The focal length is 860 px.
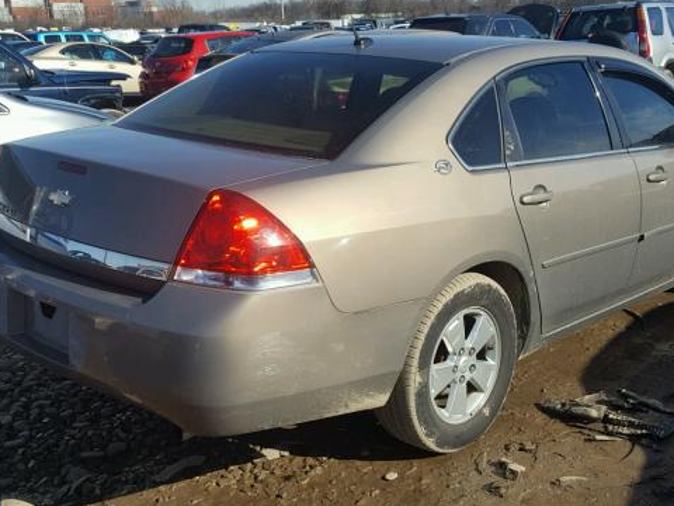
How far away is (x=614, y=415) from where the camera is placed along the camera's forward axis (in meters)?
3.66

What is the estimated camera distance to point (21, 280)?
10.2 ft

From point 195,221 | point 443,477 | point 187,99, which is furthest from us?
point 187,99

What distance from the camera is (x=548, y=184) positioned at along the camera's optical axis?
360cm

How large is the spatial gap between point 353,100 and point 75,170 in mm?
1093

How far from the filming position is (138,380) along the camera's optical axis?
2.80 metres

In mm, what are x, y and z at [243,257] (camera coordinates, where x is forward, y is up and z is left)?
(2704, -16, 291)

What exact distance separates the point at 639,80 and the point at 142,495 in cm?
314

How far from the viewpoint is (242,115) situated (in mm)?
3598

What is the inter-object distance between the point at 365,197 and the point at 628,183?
1657 mm

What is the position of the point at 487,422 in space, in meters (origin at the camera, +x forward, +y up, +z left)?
(3.50, -0.69, -0.62)

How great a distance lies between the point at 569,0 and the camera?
76.4 meters

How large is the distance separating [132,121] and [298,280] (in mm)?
1445

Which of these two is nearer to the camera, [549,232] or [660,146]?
[549,232]

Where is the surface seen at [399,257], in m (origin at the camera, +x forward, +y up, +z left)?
(2.99, -0.02, -0.22)

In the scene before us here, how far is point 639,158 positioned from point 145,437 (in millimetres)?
2628

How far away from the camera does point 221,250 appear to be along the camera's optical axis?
2.71 meters

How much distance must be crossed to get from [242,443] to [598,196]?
1.90 metres

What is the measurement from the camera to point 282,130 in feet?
11.1

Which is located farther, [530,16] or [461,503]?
[530,16]

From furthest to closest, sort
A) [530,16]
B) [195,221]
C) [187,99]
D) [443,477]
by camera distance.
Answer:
[530,16], [187,99], [443,477], [195,221]

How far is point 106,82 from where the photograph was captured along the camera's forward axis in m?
12.9

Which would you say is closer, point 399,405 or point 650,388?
point 399,405
